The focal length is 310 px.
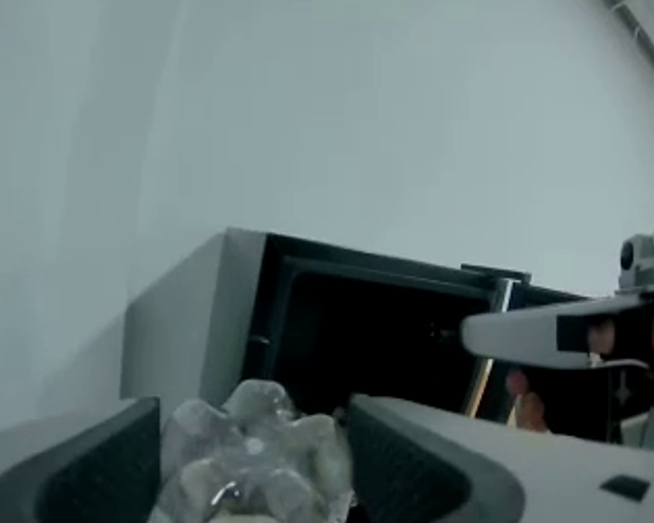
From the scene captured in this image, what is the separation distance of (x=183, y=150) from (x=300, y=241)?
1.320 ft

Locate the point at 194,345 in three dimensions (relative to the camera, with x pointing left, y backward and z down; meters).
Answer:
(0.282, -0.626, 0.188)

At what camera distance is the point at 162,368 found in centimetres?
60.5

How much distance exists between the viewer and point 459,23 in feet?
2.64

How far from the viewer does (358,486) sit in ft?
0.28

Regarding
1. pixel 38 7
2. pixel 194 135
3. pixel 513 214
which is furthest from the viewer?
pixel 513 214

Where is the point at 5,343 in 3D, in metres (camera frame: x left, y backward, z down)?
(0.457, -0.299, 0.130)

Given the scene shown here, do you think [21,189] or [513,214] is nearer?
[21,189]

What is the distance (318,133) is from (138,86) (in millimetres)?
390

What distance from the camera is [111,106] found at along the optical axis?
0.44m

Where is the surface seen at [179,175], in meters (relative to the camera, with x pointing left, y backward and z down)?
(0.289, -0.563, -0.175)

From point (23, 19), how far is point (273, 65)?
489 millimetres

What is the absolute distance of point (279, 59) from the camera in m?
0.61

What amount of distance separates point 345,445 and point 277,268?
237 millimetres

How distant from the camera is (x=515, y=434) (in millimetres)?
60

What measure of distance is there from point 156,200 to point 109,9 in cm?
40.5

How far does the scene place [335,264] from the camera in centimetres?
34.2

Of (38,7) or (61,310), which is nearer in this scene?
(38,7)

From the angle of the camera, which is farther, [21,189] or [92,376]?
[92,376]

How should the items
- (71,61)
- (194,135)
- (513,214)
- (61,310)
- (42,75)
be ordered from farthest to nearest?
1. (513,214)
2. (194,135)
3. (61,310)
4. (71,61)
5. (42,75)

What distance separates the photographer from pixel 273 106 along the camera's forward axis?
622 millimetres

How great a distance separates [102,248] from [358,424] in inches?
22.10

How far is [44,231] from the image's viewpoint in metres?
0.39
